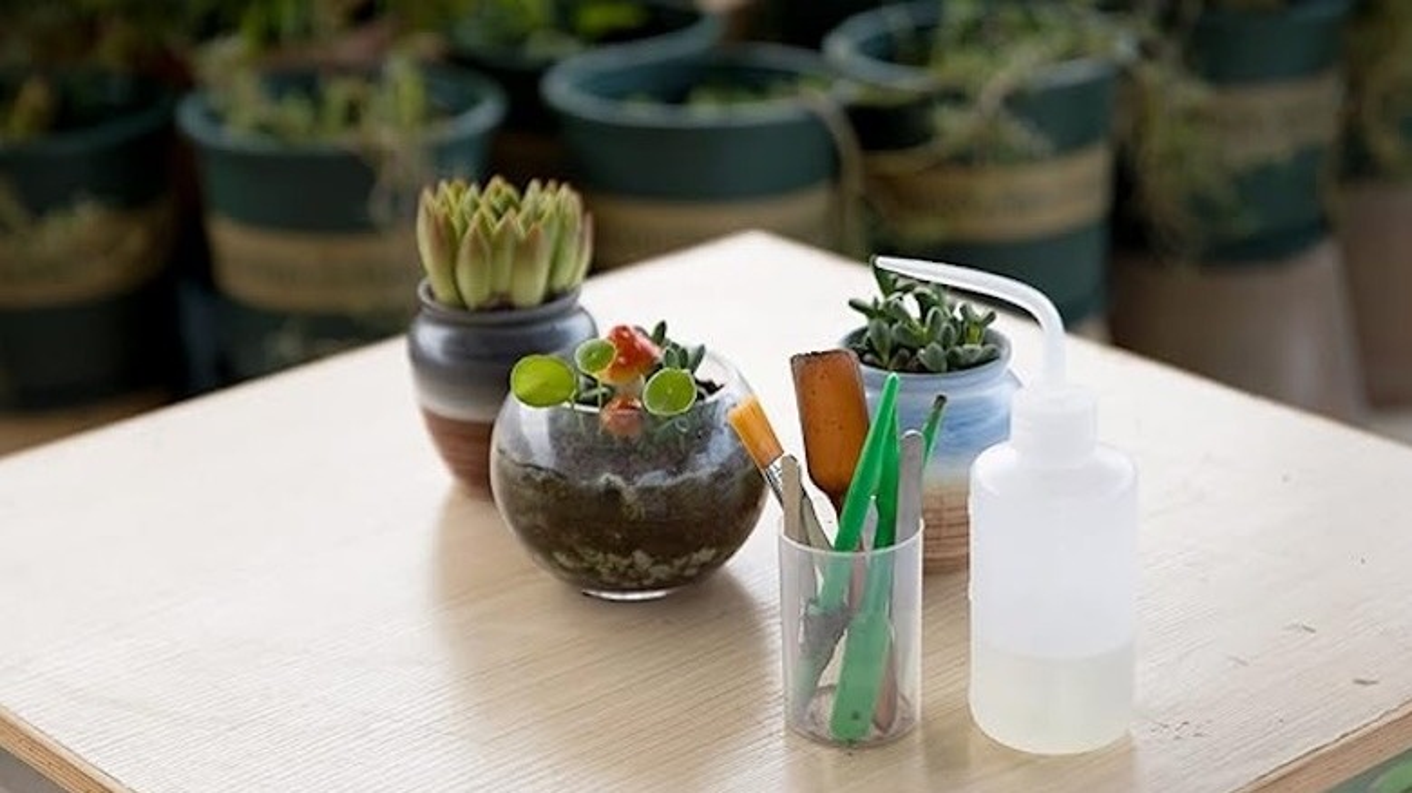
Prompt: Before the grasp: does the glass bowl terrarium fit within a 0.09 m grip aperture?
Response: No

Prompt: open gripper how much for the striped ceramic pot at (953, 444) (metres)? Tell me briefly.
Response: About 0.06 m, judging by the image.

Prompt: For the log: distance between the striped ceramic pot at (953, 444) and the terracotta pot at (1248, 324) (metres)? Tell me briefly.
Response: ~1.40 m

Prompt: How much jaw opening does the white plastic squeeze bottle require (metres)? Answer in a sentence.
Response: I'd estimate 0.07 m.

